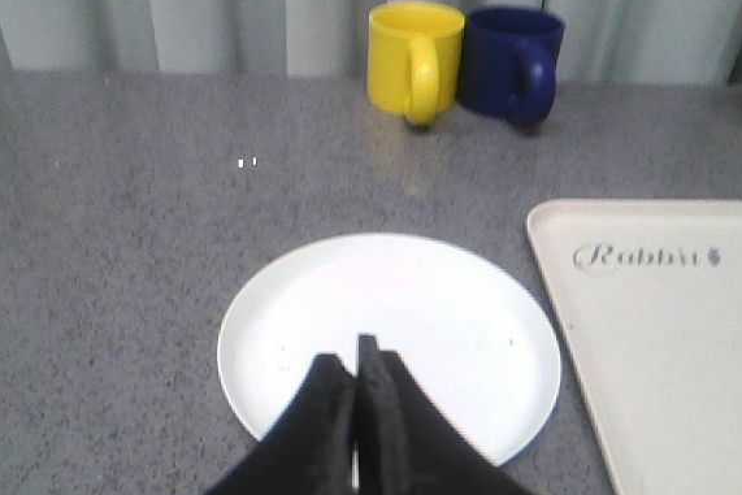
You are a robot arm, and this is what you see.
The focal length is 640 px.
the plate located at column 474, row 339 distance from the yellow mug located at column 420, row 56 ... 0.277 metres
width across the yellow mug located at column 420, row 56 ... 0.083 metres
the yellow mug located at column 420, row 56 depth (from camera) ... 0.545 metres
